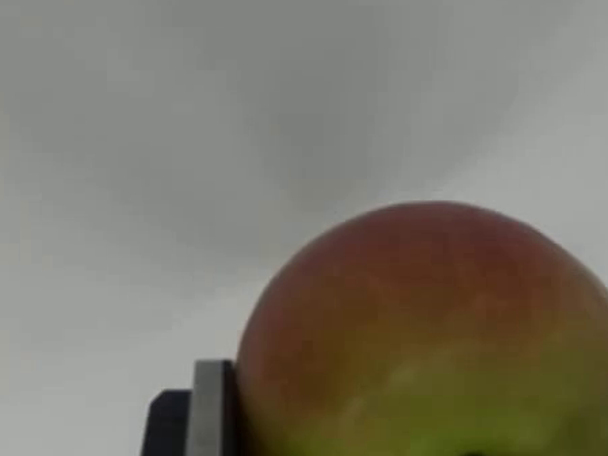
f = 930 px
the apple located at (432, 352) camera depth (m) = 0.135
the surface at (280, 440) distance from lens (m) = 0.140
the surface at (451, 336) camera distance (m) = 0.136
